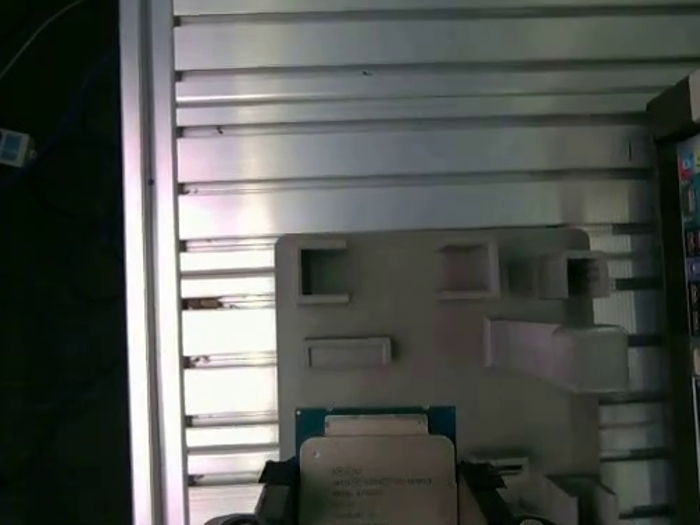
lens-to-grey tray seen at <429, 352> distance ... 37.1 centimetres
d(the cpu seen at <377, 496>, the grey tray seen at <429, 352>) ... 23.4 centimetres
further back: point <618, 115> or the cpu seen at <377, 496> ... point <618, 115>
